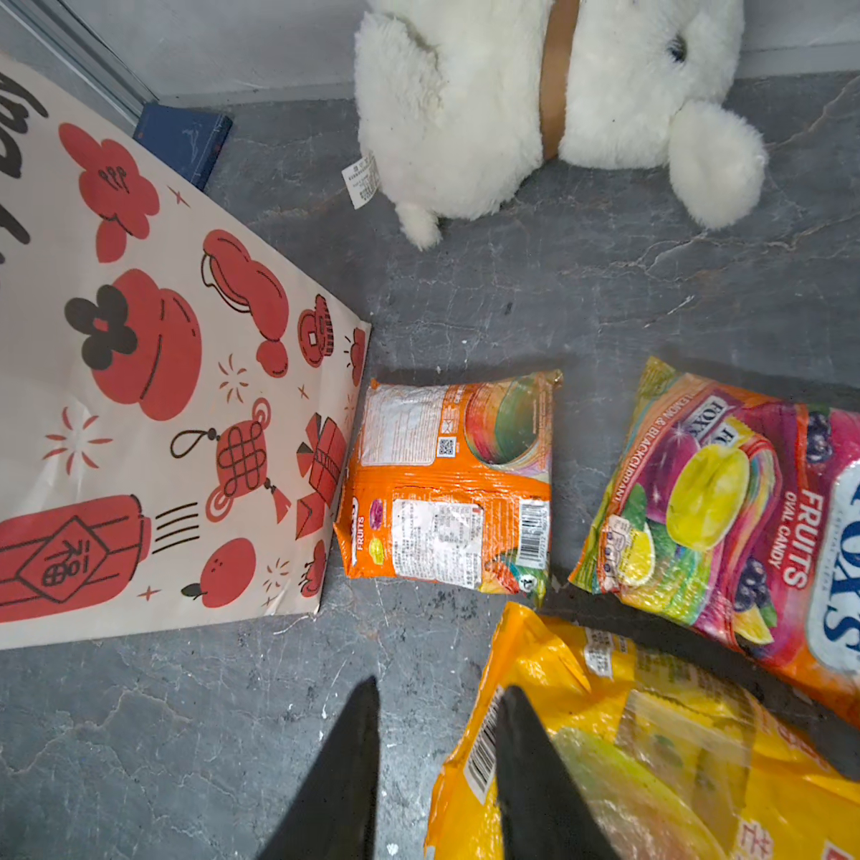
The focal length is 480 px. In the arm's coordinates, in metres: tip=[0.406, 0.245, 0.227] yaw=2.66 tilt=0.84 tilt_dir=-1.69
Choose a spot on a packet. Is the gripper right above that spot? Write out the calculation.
Packet: pixel (790, 527)
Going straight down, the gripper lands at: (554, 633)
Offset right in the image ≈ 0.114 m
Offset up in the image ≈ 0.046 m
Image right, in the arm's axes = (cos(yaw), sin(yaw)) = (cos(2.66), sin(2.66)) = (-0.886, 0.463)
Image up, in the arm's axes = (-sin(yaw), cos(yaw)) = (-0.463, -0.886)
Move = offset right × image right + offset up × image up = 0.114 × (-0.886, 0.463) + 0.046 × (-0.463, -0.886) = (-0.122, 0.012) m
New position = tip + move = (0.406, 0.245) + (-0.122, 0.012) = (0.284, 0.257) m
Distance to move = √((-0.122)² + 0.012²) = 0.123 m
Lined up (within 0.02 m)? 0.123 ≥ 0.02, so no
